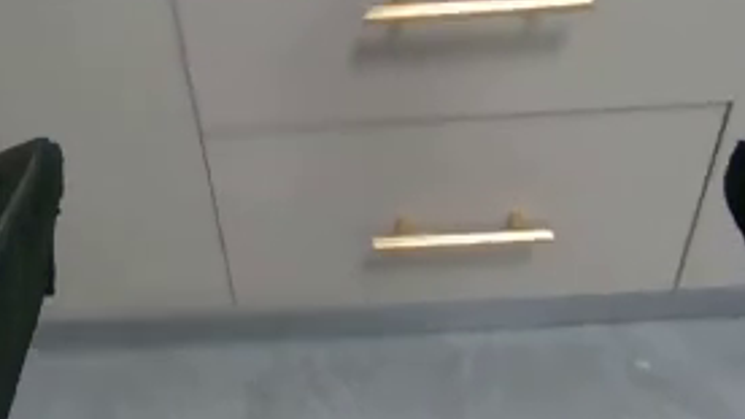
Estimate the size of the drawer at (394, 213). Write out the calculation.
Actual size ≈ 40.6 cm
Edges: (223, 223), (698, 197)
Size in pixels = √((698 − 223)² + (223 − 197)²) = 476 px
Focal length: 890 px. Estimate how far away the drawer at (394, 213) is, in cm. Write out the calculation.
Depth = focal length × actual size / size in pixels = 890 × 40.6 / 476 = 75.9 cm
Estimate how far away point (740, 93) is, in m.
0.683
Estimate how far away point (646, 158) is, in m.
0.722
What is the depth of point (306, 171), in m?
0.711
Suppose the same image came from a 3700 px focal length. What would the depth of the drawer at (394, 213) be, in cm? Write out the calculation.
Depth = focal length × actual size / size in pixels = 3700 × 40.6 / 476 = 315.6 cm
